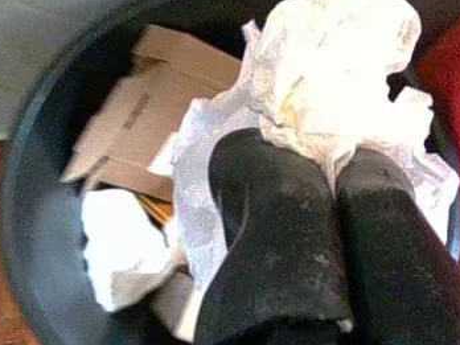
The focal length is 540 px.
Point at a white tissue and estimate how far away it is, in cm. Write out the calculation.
Position in the image: (128, 254)
Edges: (107, 189), (141, 296)
Size in the image = sqrt((141 - 107)**2 + (296 - 189)**2) = 112 px
Actual size ~ 8.9 cm
Distance = focal length * actual size / size in the image = 540 * 8.9 / 112 = 42.9 cm
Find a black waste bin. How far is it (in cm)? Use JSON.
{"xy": [40, 209], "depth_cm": 35.5}
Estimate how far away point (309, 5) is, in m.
0.10
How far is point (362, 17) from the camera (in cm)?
9.7
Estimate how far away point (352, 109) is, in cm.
9.4
